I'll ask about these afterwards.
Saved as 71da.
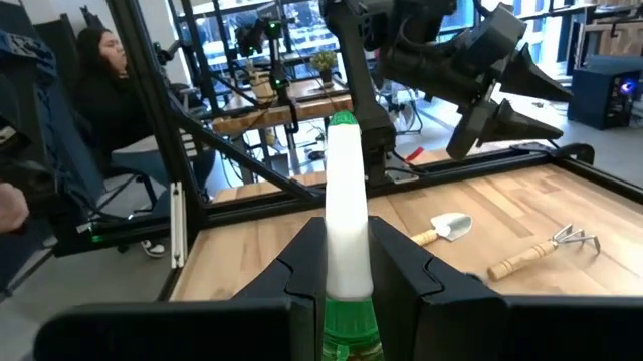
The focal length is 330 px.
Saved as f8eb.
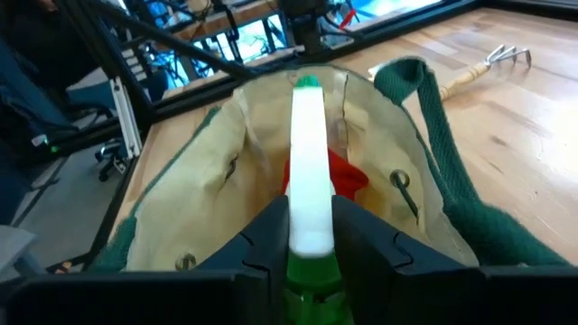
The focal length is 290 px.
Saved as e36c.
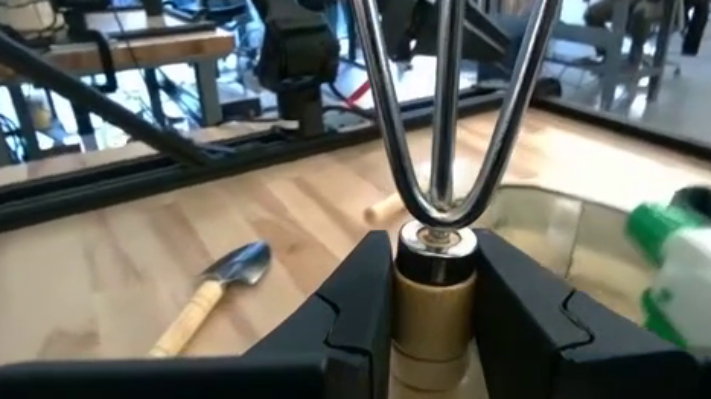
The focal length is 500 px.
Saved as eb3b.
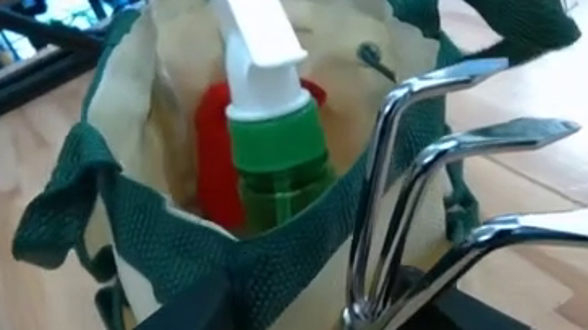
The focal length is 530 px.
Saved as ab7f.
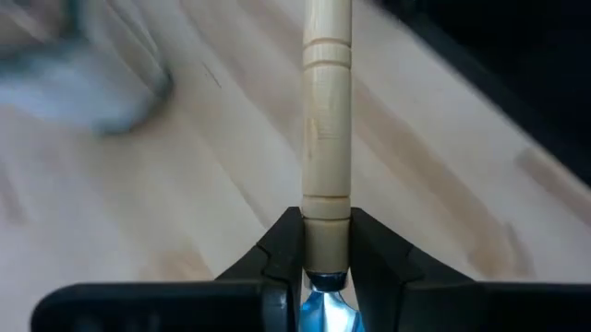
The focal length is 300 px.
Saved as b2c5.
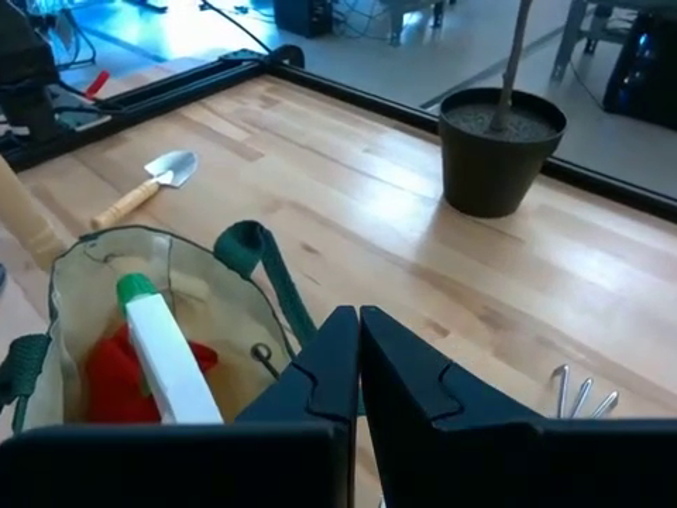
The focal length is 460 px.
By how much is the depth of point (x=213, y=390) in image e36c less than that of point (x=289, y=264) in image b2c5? 396 mm.
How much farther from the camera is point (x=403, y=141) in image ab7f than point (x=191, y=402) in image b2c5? 66 mm.
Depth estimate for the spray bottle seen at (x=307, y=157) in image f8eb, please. 115 mm.
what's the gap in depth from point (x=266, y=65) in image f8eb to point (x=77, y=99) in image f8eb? 1237 mm.
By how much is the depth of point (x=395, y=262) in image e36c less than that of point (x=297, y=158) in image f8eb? 21 mm.
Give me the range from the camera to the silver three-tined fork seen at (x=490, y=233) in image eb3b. 86 mm.
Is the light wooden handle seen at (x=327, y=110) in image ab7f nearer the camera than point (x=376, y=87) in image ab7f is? Yes.
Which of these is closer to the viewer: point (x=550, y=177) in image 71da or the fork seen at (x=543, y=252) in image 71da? The fork seen at (x=543, y=252) in image 71da.
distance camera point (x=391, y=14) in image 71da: 379 mm.
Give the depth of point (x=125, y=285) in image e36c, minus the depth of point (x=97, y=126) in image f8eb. -218 mm.
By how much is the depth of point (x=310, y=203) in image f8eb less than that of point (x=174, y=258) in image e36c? 330 mm.
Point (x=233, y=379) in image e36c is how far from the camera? 36 mm.
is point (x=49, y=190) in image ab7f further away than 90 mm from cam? Yes.
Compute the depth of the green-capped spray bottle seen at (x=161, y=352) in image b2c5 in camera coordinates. 159 mm.
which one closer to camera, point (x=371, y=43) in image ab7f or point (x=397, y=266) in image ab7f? Point (x=397, y=266) in image ab7f.
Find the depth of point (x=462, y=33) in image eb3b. 442 mm.
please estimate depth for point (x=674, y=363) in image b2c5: 353 mm.
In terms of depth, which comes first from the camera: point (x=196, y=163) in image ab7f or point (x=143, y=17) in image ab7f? Point (x=196, y=163) in image ab7f.
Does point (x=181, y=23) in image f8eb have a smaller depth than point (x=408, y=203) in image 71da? No.
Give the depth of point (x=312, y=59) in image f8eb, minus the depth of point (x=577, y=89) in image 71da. -2453 mm.
